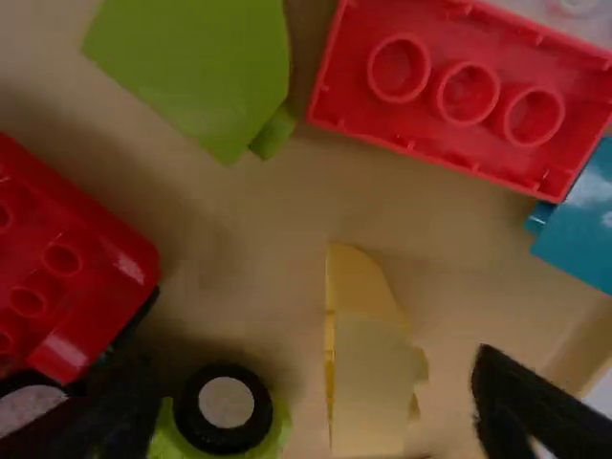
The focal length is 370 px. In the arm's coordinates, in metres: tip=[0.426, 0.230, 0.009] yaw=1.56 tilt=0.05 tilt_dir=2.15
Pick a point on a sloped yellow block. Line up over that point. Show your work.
Sloped yellow block: pixel (368, 383)
Spot straight below the gripper: (312, 307)
Offset right in the image ≈ 0.013 m
Offset up in the image ≈ -0.002 m
Image right, in the arm's axes = (cos(yaw), sin(yaw)) = (cos(1.56), sin(1.56)) = (0.011, 1.000)
Image up, in the arm's axes = (-sin(yaw), cos(yaw)) = (-1.000, 0.011)
Move = offset right × image right + offset up × image up = 0.013 × (0.011, 1.000) + (-0.002) × (-1.000, 0.011) = (0.002, 0.013) m
New position = tip + move = (0.426, 0.230) + (0.002, 0.013) = (0.428, 0.243) m
Distance to move = √(0.002² + 0.013²) = 0.013 m
Lined up to begin with (within 0.02 m)? 0.013 < 0.02, so yes
